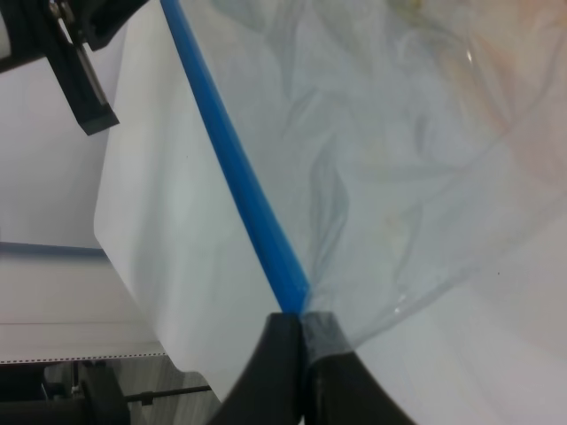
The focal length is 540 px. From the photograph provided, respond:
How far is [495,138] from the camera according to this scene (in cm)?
22.3

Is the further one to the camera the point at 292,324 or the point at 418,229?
the point at 418,229

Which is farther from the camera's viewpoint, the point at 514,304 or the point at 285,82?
the point at 285,82

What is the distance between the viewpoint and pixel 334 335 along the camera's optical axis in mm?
106

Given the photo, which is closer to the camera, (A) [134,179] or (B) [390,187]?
(B) [390,187]

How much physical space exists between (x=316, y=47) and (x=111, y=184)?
42.2 centimetres

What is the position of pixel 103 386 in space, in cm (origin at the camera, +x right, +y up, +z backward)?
(-16.1, -15.3, -48.2)

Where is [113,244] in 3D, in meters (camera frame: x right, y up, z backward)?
(-0.209, -0.038, -0.660)

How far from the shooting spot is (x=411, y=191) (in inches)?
10.58

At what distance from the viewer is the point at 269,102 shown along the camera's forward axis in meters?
0.384

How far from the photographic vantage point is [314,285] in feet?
1.036

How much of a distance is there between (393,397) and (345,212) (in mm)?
100

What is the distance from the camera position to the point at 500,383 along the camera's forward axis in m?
0.216

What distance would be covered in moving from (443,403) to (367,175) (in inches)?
4.77

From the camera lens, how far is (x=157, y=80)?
0.576m

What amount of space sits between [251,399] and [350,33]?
271 mm

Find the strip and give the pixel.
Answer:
(232, 153)

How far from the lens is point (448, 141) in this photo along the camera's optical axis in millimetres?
247
